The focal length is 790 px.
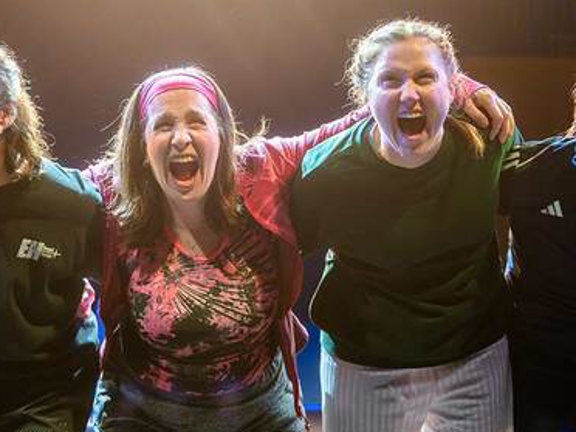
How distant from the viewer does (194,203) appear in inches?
80.9

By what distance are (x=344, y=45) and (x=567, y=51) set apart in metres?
2.12

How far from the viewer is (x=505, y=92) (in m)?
7.91

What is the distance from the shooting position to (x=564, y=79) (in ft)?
25.8

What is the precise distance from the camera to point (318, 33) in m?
7.65

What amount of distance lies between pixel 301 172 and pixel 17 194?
0.79 metres

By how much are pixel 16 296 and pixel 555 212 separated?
1.44 metres

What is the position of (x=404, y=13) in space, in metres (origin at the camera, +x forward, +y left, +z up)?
(7.82, -1.13, 1.98)

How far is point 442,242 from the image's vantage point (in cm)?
216

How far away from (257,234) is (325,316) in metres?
0.34

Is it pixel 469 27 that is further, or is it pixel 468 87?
pixel 469 27

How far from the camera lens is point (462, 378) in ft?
7.24

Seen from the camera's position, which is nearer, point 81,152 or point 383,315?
point 383,315

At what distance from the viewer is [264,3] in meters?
7.52

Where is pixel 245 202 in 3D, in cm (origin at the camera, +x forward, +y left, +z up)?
(209, 11, 4)

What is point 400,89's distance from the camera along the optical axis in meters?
2.12

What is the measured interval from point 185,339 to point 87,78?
6063 millimetres

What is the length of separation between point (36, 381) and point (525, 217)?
139 cm

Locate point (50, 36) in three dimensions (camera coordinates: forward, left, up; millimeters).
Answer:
(7390, 2290, 1735)

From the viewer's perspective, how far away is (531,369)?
2.21m

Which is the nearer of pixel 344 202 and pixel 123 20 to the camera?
pixel 344 202
